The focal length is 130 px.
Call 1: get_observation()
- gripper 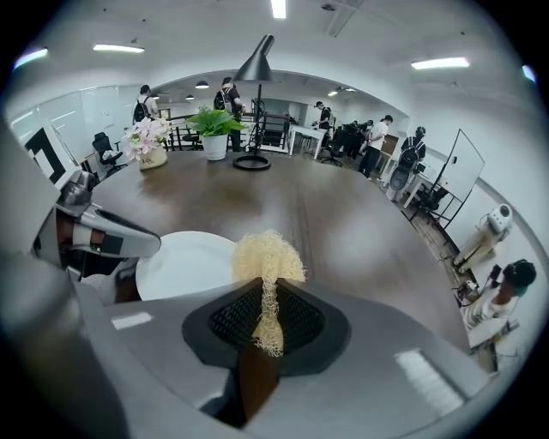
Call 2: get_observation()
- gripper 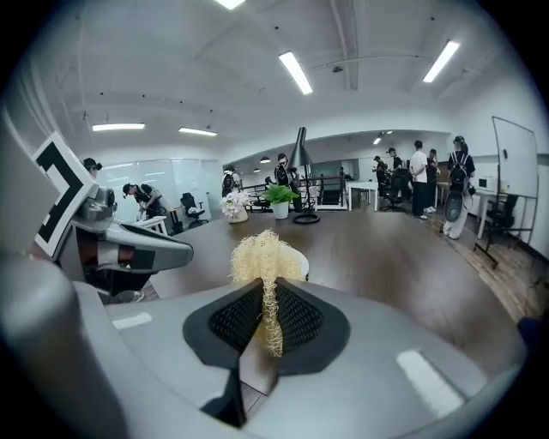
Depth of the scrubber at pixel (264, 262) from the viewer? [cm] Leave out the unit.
10.9
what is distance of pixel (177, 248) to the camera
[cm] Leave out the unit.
12.3
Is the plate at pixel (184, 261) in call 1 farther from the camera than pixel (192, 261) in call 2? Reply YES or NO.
NO
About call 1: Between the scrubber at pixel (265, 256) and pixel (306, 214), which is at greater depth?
pixel (306, 214)
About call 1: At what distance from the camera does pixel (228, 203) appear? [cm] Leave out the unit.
25.7
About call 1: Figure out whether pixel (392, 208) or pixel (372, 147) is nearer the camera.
pixel (392, 208)
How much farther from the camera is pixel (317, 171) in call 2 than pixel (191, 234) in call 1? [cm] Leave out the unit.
428.8
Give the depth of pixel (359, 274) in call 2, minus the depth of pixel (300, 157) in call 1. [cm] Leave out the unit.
-295.6
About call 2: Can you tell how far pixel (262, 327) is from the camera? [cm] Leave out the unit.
9.6
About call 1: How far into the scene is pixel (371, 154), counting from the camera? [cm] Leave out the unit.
247.5
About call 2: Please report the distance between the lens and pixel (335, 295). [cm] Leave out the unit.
6.9
